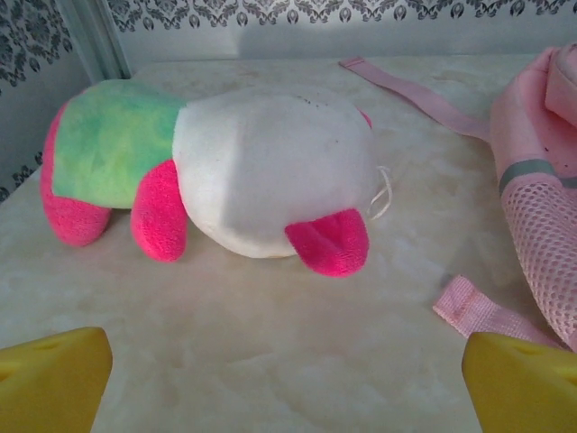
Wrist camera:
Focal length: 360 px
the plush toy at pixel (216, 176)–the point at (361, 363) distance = 107 millimetres.
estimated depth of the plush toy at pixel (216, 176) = 161 millimetres.
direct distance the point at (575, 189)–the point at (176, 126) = 245 millimetres.
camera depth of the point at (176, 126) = 186 millimetres.
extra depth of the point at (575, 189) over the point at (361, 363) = 61 millimetres.
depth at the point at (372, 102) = 334 millimetres.
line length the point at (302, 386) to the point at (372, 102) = 268 millimetres.
